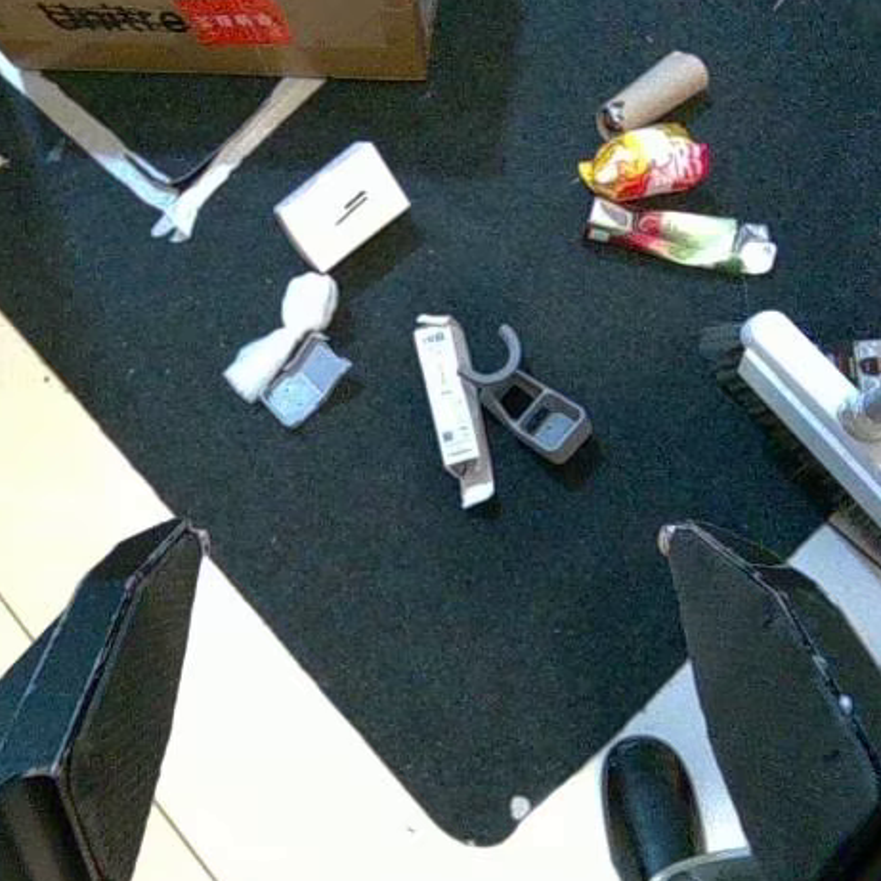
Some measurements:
Q: Compute the depth of the black shoe at pixel (654, 830) in camera coordinates. Answer in cm. Number only.
A: 58.0
Q: What is the longest measurement of the small white box at pixel (352, 199)? Answer in cm. Number only.
A: 10.6
Q: Distance from the black shoe at pixel (654, 830) to the small white box at pixel (352, 199)? Answer in cm. Number only.
A: 56.9
Q: how wide would u say the small white box at pixel (352, 199) is
Answer in cm. Number only.
A: 7.1
